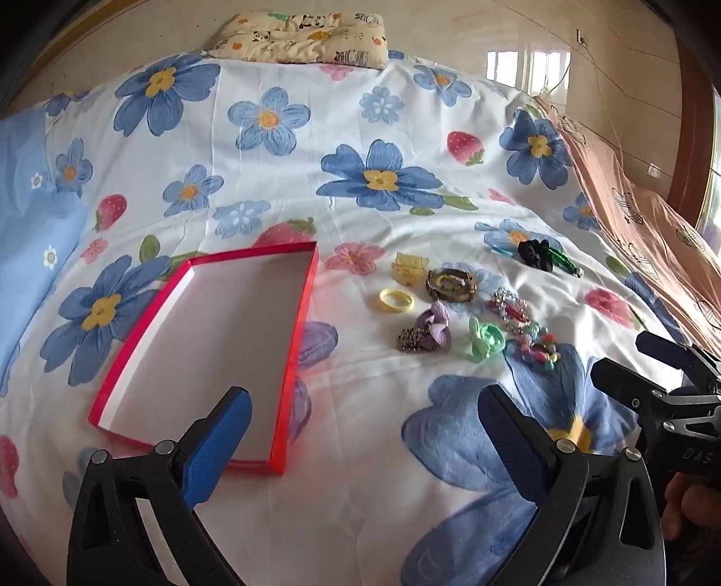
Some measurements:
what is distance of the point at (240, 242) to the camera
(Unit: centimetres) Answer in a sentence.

Looking through the camera, the point at (240, 242) is about 43.6 centimetres away.

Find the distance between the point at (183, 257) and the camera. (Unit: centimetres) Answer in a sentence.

Relative to the camera, the point at (183, 257) sits at a depth of 39.2 centimetres.

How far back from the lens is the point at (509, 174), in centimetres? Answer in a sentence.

Looking through the camera, the point at (509, 174) is about 65.5 centimetres away.

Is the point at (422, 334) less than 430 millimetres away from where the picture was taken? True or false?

true

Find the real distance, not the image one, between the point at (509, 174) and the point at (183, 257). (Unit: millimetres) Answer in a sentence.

The direct distance between the point at (509, 174) and the point at (183, 257) works out to 824 millimetres.

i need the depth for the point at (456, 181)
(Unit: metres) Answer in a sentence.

The distance between the lens and the point at (456, 181) is 0.617 metres.

